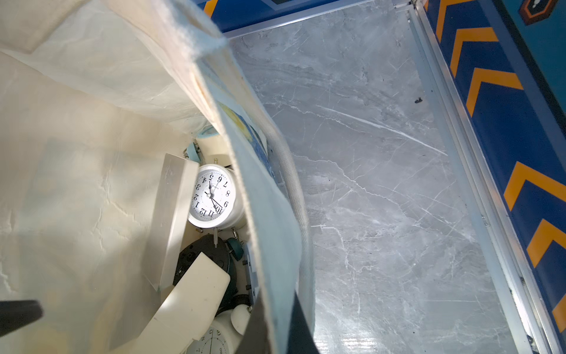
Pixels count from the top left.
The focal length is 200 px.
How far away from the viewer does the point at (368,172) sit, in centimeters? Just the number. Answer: 34.3
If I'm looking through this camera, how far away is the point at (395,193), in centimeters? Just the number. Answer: 33.0
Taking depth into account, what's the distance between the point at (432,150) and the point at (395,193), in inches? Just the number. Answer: 3.7
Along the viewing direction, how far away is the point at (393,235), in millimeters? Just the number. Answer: 317
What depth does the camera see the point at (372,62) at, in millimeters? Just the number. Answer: 389
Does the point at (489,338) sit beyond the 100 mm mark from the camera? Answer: yes
